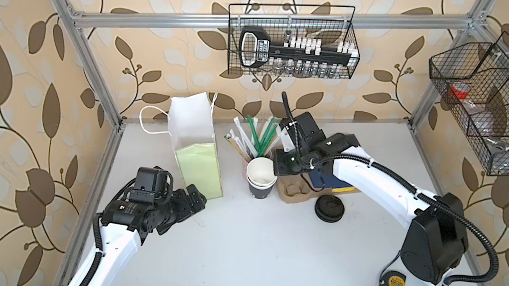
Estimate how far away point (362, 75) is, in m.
1.097
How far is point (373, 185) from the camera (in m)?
0.550
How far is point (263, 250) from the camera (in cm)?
89.2
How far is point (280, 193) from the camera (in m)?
0.964
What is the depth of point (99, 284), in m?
0.454
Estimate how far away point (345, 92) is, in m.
1.160
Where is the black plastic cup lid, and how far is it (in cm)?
(328, 208), 96.3 cm
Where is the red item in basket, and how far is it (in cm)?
(457, 89), 87.8 cm
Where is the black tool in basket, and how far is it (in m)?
(256, 50), 0.861 m
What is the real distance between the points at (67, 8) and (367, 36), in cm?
90.1
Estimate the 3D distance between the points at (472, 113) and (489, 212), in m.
0.367
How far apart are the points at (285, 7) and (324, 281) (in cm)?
78.4
